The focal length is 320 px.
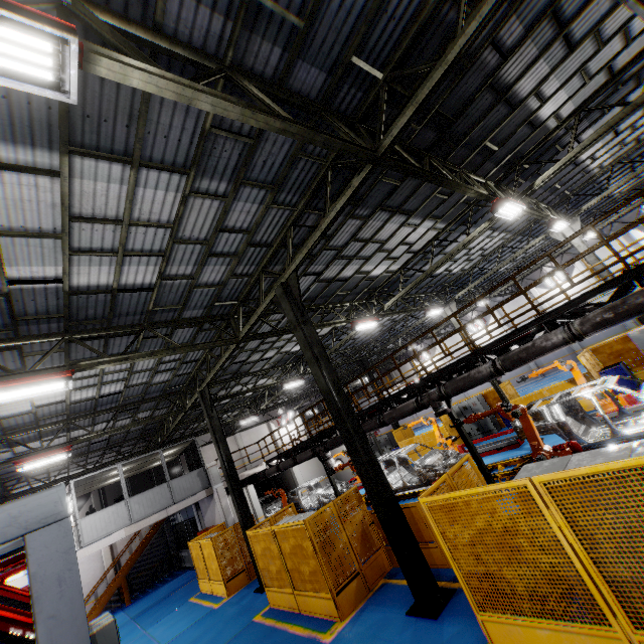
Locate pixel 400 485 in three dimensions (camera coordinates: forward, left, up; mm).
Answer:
(15148, -3716, -7693)

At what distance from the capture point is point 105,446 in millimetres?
20156

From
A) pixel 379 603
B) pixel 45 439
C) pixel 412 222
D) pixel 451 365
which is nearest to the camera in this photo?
pixel 379 603

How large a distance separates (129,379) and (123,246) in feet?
26.9

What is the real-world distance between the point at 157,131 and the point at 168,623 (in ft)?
59.1

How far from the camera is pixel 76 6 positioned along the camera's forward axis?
11.5 feet

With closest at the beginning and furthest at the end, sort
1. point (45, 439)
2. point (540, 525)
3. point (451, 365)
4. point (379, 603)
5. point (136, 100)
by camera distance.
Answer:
1. point (540, 525)
2. point (136, 100)
3. point (379, 603)
4. point (451, 365)
5. point (45, 439)

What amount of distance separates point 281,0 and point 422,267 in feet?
43.3

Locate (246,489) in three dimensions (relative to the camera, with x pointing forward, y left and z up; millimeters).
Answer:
(22688, 5353, -11805)

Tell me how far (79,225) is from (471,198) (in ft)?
39.8

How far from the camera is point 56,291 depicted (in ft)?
23.9

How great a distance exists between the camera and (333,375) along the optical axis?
8.14 metres

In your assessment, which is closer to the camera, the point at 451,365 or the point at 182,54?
the point at 182,54

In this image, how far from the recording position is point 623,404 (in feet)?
36.7

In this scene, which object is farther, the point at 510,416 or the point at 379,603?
the point at 510,416

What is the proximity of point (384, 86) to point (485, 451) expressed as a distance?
1491cm

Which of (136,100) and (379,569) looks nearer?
(136,100)

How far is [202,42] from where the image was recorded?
445cm

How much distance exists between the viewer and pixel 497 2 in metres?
4.52

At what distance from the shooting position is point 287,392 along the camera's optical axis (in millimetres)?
31469

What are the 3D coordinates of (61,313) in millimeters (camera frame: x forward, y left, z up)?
(7973, 6440, 212)

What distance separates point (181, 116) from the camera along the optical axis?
17.0ft

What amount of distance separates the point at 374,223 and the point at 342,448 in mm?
20459
